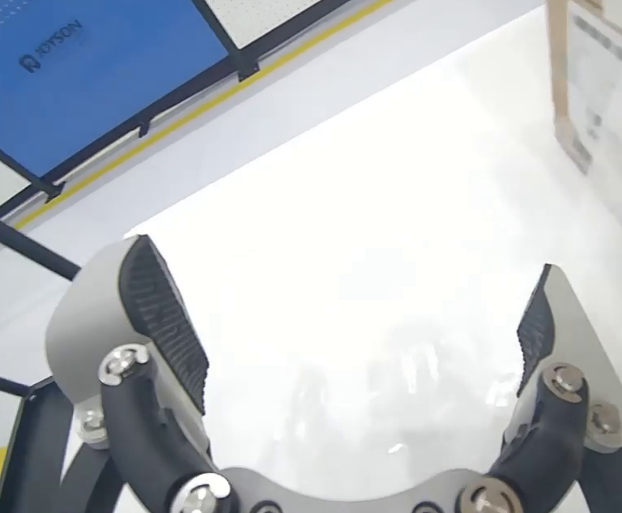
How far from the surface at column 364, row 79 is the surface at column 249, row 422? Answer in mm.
1670 millimetres
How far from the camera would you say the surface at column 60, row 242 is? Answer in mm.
2137 millimetres
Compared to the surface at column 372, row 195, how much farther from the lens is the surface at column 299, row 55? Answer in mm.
1756 millimetres
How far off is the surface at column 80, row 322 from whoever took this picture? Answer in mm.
85 millimetres
